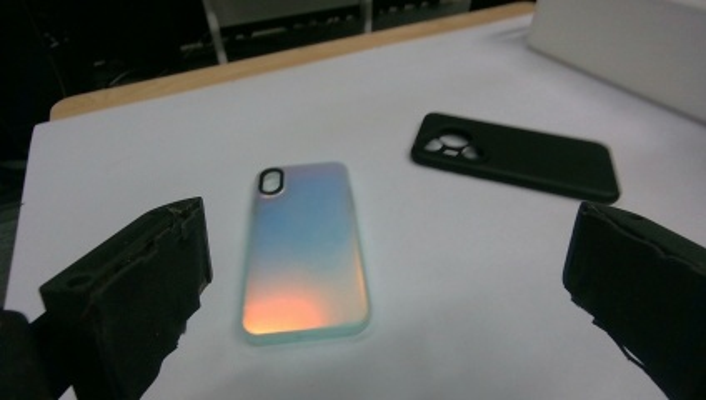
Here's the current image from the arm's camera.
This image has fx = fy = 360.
(1) If the iridescent phone case at (305, 297) stays put, which way does the black phone case at (550, 162) go to reach it, right or left?
Solution: Left.
(2) Would the iridescent phone case at (305, 297) be too wide for fingers opened to 0.1 m? Reply YES or NO.
Solution: NO.
(3) If someone slid the iridescent phone case at (305, 297) over to the black phone case at (550, 162), would it travel up or down in the frame?
Solution: Up.
